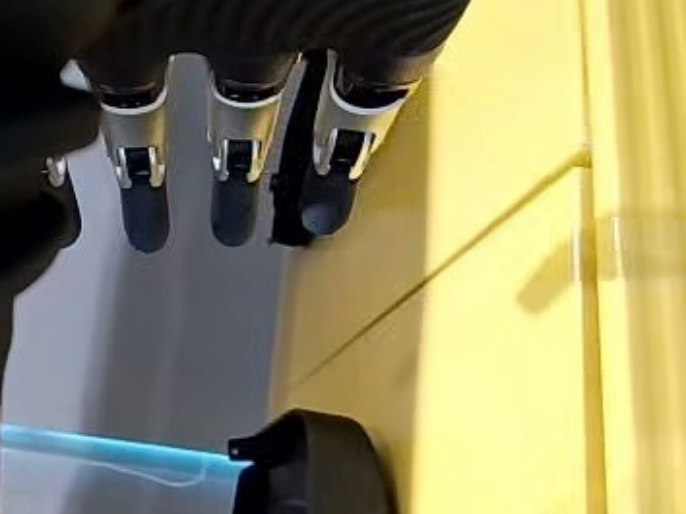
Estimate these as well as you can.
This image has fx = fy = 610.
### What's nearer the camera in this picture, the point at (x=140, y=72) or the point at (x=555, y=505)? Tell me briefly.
Closer: the point at (x=140, y=72)

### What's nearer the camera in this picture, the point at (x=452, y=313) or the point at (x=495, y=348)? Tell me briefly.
Closer: the point at (x=495, y=348)

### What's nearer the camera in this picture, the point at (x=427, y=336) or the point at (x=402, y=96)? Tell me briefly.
Closer: the point at (x=402, y=96)

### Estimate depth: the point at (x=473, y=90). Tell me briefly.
31.3 cm from the camera.

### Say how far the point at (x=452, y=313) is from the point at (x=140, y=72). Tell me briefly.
Best guess: 18.5 cm.

